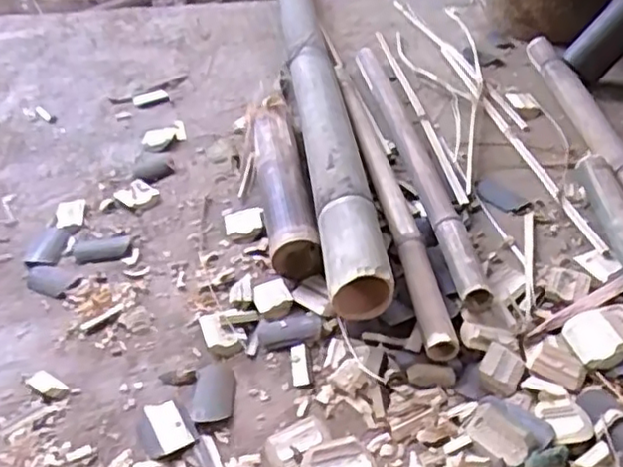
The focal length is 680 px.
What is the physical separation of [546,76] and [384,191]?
15.55 inches

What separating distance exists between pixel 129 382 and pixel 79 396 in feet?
0.161

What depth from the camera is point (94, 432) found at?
0.659 m

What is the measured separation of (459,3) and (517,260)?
773 millimetres

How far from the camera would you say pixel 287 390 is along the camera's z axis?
68.4 centimetres

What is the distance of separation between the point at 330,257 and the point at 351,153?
193 millimetres

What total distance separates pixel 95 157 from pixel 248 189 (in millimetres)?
273

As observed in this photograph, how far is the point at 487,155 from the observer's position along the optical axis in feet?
3.162

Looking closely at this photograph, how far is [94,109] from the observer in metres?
1.145

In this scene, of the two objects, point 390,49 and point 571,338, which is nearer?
point 571,338

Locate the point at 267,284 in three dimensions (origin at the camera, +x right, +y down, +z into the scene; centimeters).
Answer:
(-5.0, 5.9, 79.1)

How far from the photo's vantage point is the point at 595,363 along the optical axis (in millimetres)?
666

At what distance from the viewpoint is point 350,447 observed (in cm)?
61.8

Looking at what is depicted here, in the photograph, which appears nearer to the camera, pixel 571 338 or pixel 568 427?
pixel 568 427

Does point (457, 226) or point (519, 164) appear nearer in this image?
point (457, 226)

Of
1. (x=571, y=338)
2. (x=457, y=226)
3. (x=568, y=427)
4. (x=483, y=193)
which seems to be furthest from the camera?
(x=483, y=193)

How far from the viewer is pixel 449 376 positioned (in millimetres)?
669

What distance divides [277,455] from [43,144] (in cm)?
70.2

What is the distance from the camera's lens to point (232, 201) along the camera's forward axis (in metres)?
0.921

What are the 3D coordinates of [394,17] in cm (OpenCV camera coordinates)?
(16.8, -43.3, 135.5)

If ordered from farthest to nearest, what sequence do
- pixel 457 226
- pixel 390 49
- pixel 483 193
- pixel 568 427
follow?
1. pixel 390 49
2. pixel 483 193
3. pixel 457 226
4. pixel 568 427

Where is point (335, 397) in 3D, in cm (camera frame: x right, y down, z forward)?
(2.4, 16.3, 67.2)

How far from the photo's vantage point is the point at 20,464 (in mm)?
636
